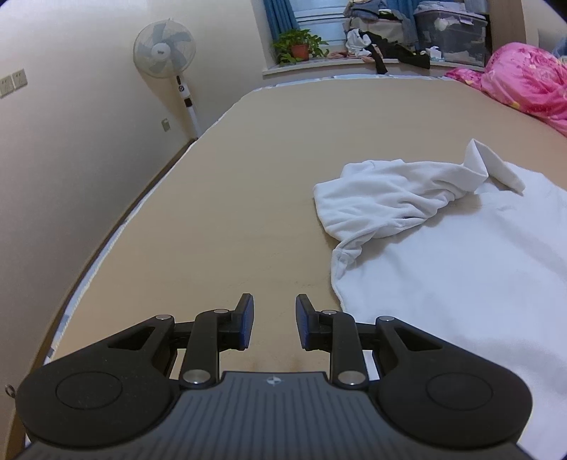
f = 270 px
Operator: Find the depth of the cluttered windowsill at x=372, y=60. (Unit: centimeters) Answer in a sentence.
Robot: Measured from the camera, the cluttered windowsill at x=372, y=60 is 151.0 centimeters away.
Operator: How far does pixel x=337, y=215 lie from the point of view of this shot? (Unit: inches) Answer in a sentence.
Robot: The distance between the lens and pixel x=337, y=215 is 12.3 inches.
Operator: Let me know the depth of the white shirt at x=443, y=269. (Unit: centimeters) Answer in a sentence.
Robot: The distance between the lens and the white shirt at x=443, y=269 is 23.3 centimeters.
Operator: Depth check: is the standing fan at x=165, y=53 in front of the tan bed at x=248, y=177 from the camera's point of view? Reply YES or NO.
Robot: NO.
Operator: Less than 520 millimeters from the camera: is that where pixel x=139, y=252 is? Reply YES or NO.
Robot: YES.
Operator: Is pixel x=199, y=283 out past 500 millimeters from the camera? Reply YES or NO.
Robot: NO.
